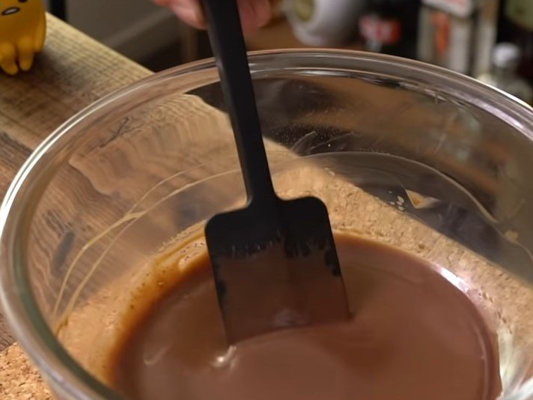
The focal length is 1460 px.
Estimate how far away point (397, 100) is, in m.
0.565
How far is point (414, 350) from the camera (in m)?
0.510
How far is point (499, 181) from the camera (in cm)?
55.6
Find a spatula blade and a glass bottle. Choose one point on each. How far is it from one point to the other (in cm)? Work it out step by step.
Spatula blade: at (276, 267), depth ≈ 53.3 cm
Glass bottle: at (508, 73), depth ≈ 104.7 cm
Difference across the image ≈ 20.7 cm
Depth difference = 104.7 − 53.3 = 51.4 cm
Distance = √(difference across the image² + depth difference²) = √(20.7² + 51.4²) = 55.4 cm
